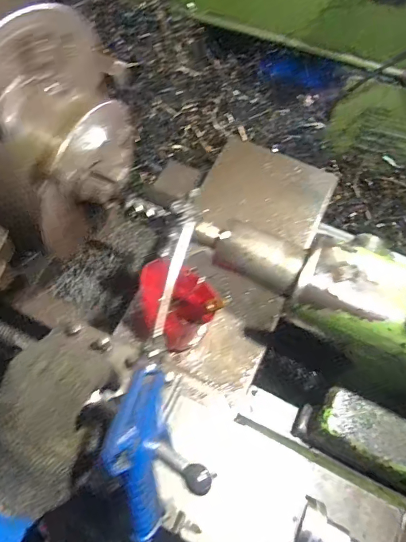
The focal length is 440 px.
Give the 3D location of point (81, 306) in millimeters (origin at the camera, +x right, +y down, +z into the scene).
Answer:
(-255, 74, 895)

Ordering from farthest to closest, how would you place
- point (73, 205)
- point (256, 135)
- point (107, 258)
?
point (256, 135) > point (107, 258) > point (73, 205)

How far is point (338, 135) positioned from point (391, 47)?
0.331m

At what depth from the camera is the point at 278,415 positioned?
2.340 ft

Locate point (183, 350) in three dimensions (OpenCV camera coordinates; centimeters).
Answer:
(-3.0, 11.5, 63.4)

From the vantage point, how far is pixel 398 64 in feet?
4.447

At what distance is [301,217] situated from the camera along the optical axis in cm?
78.1

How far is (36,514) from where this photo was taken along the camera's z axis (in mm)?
353

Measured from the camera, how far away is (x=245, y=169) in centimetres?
80.6

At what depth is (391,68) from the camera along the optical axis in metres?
1.374

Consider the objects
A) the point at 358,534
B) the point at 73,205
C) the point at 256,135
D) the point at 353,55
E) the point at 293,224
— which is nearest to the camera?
the point at 73,205

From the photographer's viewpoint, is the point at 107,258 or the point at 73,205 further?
the point at 107,258

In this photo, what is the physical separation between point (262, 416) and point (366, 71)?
3.866ft

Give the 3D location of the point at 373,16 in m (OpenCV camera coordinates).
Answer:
(0.478, -0.720, 1.273)

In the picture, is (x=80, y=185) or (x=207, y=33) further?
(x=207, y=33)

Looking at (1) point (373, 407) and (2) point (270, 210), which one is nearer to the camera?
(1) point (373, 407)

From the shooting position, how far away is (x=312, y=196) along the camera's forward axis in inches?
31.80

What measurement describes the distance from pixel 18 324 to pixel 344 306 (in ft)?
1.982

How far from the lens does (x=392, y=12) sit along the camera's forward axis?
1233 mm

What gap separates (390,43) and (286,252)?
3.586 feet

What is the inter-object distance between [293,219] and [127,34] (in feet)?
3.115

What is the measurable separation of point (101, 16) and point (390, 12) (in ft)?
2.705

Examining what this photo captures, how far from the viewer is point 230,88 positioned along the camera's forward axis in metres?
1.395
